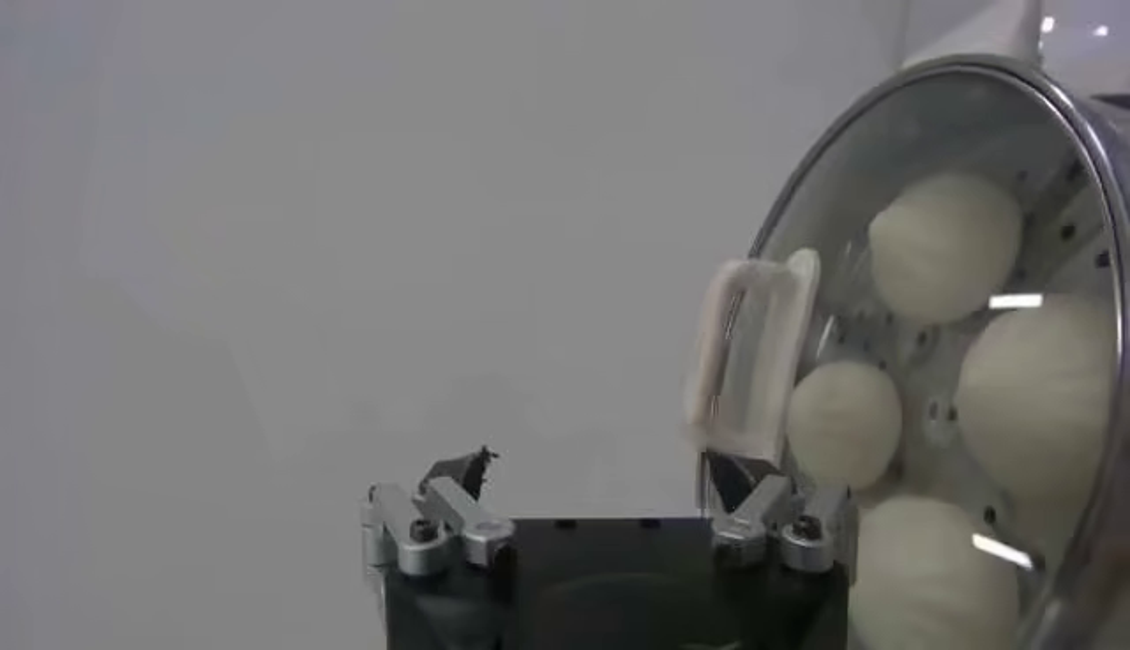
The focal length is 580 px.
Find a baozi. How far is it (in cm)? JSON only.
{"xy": [945, 246], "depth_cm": 31.5}
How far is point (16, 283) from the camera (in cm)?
49.6
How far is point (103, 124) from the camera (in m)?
0.514
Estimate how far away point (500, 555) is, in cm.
15.5
